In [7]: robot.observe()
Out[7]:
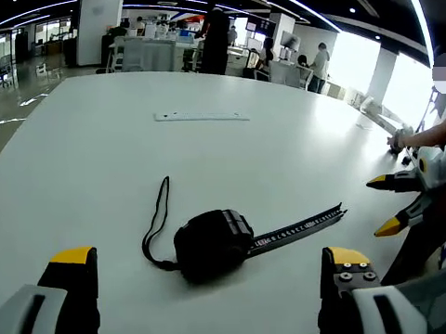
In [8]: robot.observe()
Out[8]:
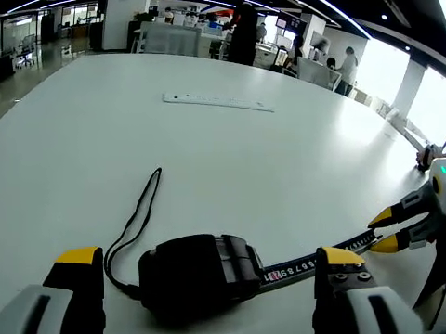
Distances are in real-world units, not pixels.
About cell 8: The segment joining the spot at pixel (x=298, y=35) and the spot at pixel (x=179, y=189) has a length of 151 inches.
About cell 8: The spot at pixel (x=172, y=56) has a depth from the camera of 32 inches.
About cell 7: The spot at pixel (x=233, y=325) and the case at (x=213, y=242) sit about 4 inches from each other.
